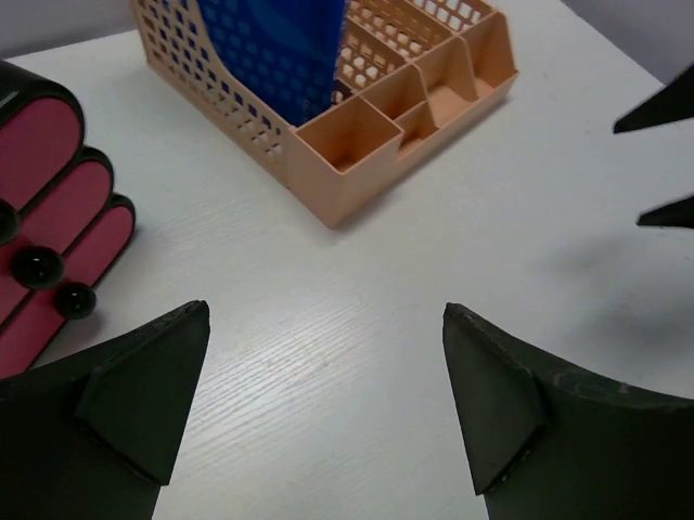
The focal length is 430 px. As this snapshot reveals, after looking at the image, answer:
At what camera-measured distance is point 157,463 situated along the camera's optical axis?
11.0 cm

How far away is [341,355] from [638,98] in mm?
572

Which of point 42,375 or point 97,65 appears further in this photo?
point 97,65

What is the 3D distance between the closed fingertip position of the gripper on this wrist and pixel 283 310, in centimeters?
24.8

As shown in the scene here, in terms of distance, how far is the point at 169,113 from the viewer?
1.584 feet

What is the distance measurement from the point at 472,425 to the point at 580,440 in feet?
0.182

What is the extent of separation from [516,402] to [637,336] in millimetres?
427

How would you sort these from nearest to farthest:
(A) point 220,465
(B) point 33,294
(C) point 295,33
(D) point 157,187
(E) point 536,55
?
1. (B) point 33,294
2. (A) point 220,465
3. (C) point 295,33
4. (D) point 157,187
5. (E) point 536,55

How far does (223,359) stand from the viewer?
14.35 inches

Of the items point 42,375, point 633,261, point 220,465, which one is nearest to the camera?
point 42,375

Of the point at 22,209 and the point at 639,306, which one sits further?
the point at 639,306

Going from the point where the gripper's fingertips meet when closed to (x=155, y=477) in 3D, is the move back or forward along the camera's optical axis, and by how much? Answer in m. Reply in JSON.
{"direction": "back", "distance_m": 0.041}

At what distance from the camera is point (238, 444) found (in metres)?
0.336

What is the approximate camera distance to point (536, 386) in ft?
0.258

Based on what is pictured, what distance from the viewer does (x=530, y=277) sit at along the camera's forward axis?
438 mm

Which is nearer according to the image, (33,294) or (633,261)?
(33,294)

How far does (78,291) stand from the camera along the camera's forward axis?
328mm

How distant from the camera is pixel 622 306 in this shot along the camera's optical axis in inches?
17.15

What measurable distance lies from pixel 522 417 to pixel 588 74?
689 mm

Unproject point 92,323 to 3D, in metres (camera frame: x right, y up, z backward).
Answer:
(-0.213, -0.051, -0.365)

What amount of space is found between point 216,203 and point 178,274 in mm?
86

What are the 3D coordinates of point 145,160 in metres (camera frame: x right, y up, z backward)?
(-0.205, 0.110, -0.449)

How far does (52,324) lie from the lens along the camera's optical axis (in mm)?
339

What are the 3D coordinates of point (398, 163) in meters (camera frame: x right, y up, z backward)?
(0.061, 0.104, -0.438)

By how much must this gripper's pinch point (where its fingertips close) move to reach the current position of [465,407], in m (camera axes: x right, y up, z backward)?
(0.042, -0.025, 0.028)

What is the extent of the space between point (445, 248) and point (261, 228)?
0.189 meters

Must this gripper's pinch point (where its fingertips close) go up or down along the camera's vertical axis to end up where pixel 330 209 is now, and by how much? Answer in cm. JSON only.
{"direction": "up", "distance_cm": 6.9}
